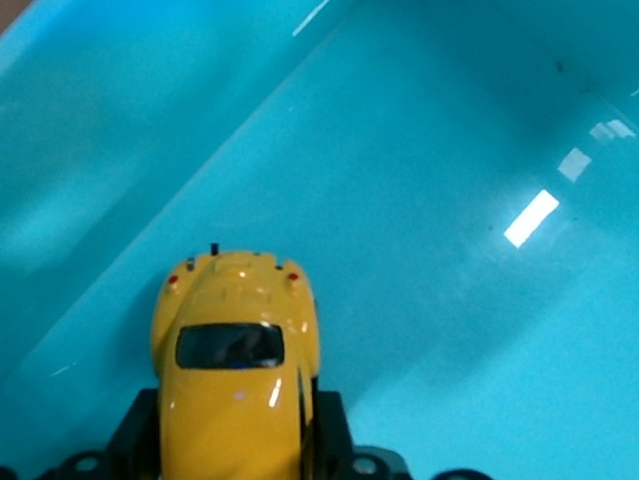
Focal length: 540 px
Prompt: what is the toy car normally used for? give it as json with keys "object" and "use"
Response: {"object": "toy car", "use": "playing"}

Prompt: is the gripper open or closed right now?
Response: it looks closed around the car, with a black finger against each side.

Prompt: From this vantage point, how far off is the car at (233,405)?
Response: 125 mm.

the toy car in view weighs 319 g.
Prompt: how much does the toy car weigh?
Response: the toy car weighs 319 g.

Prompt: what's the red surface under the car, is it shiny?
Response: the surface under the car is actually blue, and it does look shiny with some bright reflections.

